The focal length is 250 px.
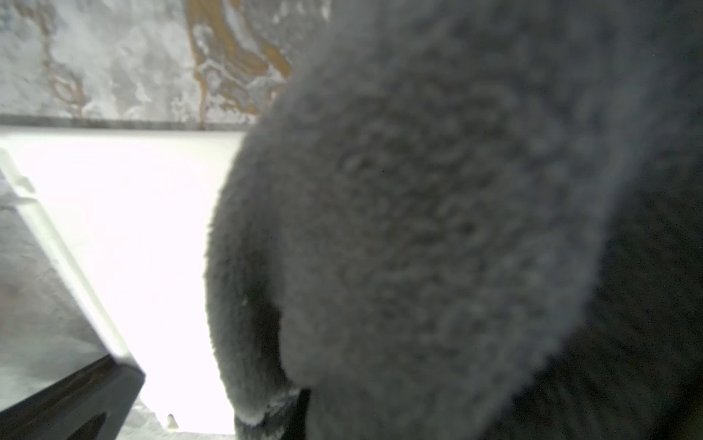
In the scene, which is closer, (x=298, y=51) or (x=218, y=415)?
(x=298, y=51)

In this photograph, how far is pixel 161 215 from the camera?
0.086m

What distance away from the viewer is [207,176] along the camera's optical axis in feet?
0.256

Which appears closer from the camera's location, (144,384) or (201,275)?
(201,275)

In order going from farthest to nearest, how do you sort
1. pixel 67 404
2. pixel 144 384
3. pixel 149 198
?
pixel 144 384 → pixel 67 404 → pixel 149 198

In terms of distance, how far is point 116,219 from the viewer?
8.8 centimetres

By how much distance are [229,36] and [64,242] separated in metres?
0.103

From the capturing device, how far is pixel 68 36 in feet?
0.210

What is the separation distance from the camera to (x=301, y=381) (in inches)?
2.54

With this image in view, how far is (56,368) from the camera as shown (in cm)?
12.4

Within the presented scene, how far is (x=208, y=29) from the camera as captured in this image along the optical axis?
0.062 meters

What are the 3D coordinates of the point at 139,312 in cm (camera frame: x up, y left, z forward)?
(-4.0, 9.3, 11.2)

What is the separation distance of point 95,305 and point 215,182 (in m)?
0.092

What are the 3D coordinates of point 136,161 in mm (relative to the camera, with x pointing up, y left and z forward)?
(17, 66, 78)

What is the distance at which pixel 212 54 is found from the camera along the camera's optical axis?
6.4cm

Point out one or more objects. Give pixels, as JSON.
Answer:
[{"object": "dark grey cloth", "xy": [419, 229]}]

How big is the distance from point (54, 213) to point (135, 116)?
2.29 inches

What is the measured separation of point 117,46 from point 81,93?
0.018 m
